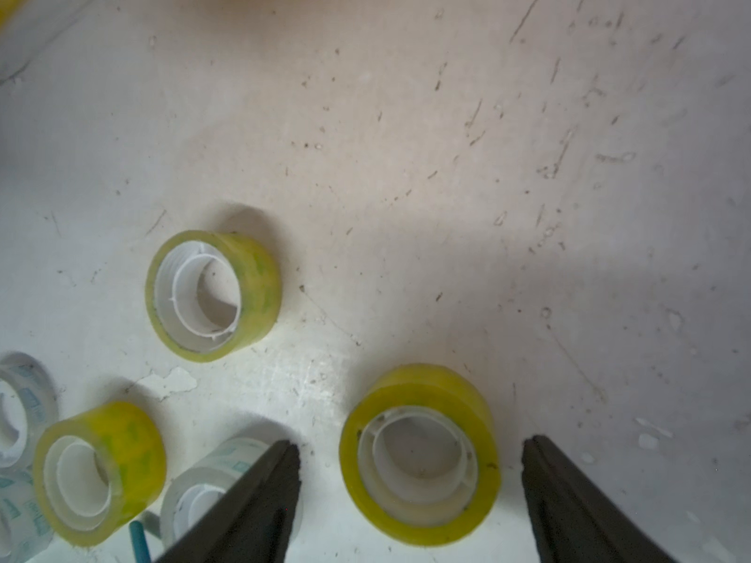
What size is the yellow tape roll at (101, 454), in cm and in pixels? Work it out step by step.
Real size ≈ 4.5 cm
Edge pixels: (67, 419), (130, 519)
Apparent size = √((130 - 67)² + (519 - 419)²) = 118 px
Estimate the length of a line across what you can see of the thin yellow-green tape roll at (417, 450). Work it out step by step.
Real size ≈ 4.9 cm
Edge pixels: (341, 467), (495, 444)
Apparent size = √((495 - 341)² + (467 - 444)²) = 156 px
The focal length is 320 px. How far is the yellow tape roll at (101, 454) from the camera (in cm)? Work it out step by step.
Depth = focal length × real size / apparent size = 320 × 4.5 / 118 = 12.2 cm
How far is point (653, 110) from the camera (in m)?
0.09
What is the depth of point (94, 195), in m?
0.14
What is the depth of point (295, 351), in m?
0.12
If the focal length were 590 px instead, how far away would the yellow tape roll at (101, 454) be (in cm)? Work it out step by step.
Depth = focal length × real size / apparent size = 590 × 4.5 / 118 = 22.5 cm
